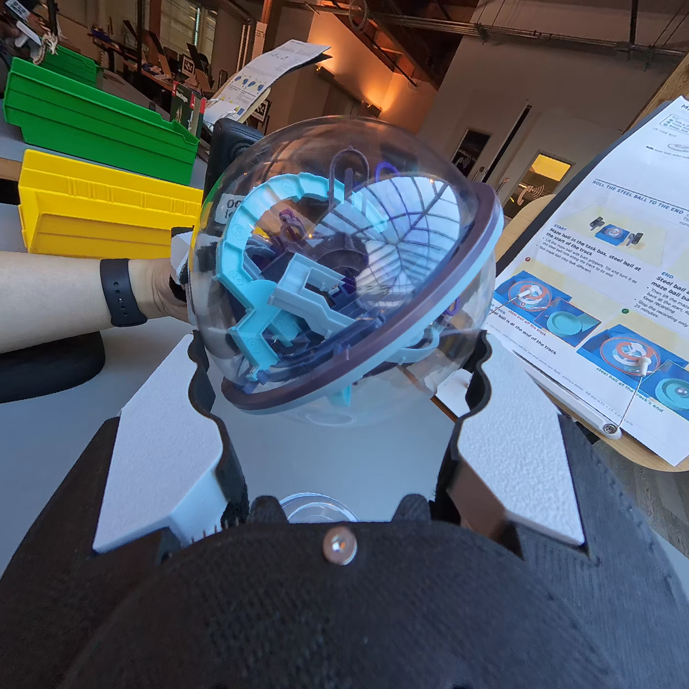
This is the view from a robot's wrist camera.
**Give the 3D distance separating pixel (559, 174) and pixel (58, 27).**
15.4 feet

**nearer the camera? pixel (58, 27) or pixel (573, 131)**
Pixel (58, 27)

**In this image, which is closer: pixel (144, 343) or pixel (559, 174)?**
Pixel (144, 343)

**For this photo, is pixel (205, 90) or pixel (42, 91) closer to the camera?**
Pixel (42, 91)

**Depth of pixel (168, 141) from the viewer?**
2.0 feet

